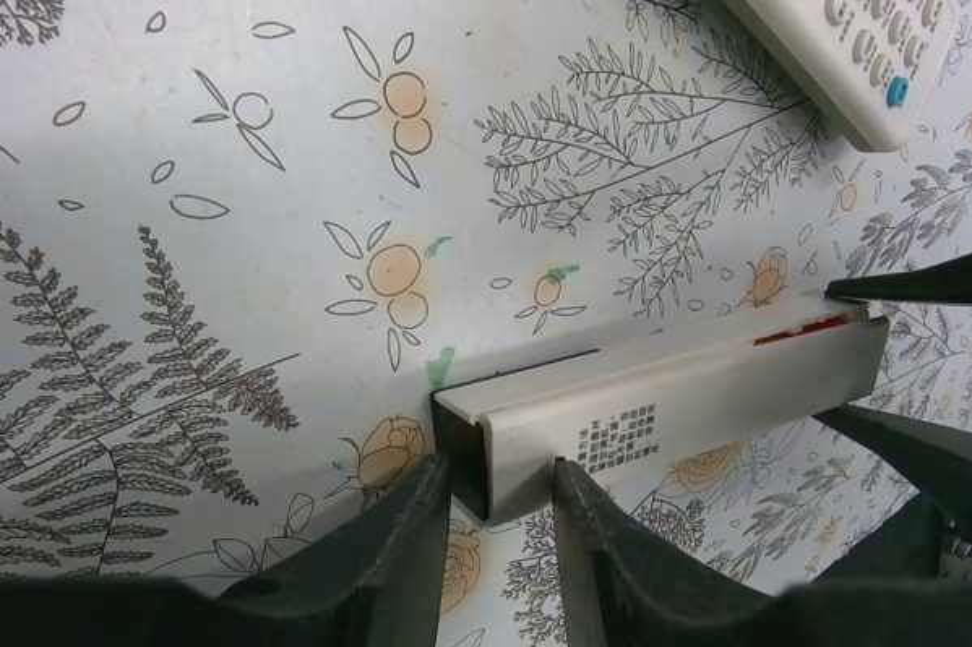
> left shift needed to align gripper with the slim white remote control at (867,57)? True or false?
false
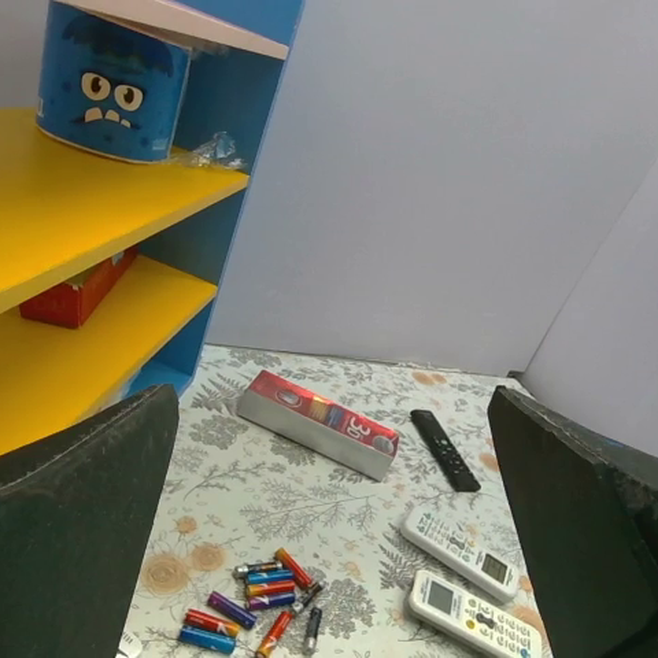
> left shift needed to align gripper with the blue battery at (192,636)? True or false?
true
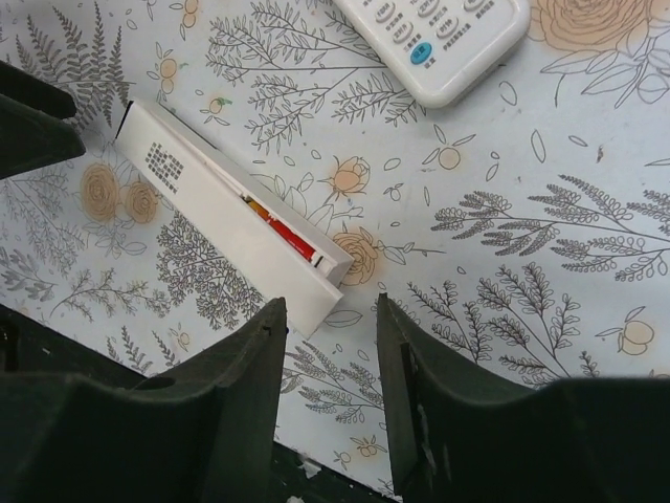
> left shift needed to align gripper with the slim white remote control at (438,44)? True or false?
false
